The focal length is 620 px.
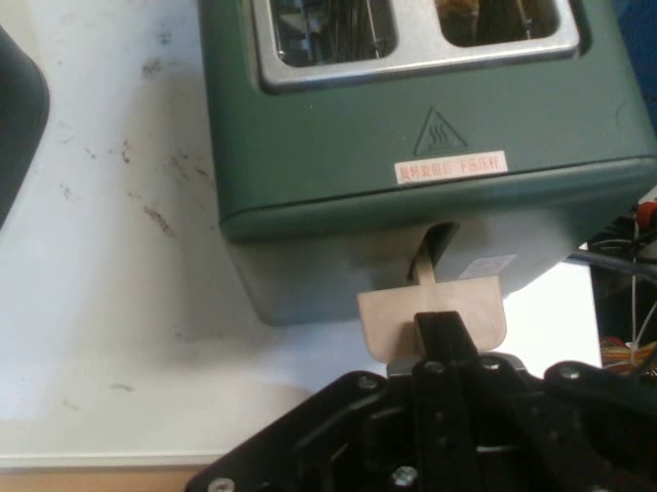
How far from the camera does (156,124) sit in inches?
13.40

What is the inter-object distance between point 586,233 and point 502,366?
0.092m

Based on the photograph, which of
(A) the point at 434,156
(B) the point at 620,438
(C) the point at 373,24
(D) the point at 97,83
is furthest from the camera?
(D) the point at 97,83

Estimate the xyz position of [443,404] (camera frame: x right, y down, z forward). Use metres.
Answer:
(0.022, 0.030, 0.117)

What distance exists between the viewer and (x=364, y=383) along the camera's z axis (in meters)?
0.136

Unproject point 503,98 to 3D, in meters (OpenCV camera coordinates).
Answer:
(0.048, -0.041, 0.172)

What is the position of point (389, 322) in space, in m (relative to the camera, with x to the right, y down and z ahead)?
(0.019, 0.025, 0.197)

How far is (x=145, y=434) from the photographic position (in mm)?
293

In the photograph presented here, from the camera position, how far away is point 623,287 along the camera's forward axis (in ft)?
2.159

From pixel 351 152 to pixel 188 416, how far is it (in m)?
0.182

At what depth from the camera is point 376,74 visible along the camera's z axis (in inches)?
6.82

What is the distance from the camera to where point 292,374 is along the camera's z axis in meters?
0.303

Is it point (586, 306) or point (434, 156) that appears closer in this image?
point (434, 156)

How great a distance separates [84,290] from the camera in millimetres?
312

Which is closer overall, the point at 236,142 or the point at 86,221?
the point at 236,142

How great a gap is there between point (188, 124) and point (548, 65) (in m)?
0.216

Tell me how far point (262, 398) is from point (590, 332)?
0.545 feet

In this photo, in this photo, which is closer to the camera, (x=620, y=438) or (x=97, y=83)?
(x=620, y=438)

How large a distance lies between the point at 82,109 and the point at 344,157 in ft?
0.752

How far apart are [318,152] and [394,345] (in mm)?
68

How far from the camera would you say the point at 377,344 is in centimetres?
19.6

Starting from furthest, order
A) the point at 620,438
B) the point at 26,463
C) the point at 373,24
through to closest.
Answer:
the point at 26,463 > the point at 373,24 > the point at 620,438

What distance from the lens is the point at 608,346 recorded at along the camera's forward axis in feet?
2.012
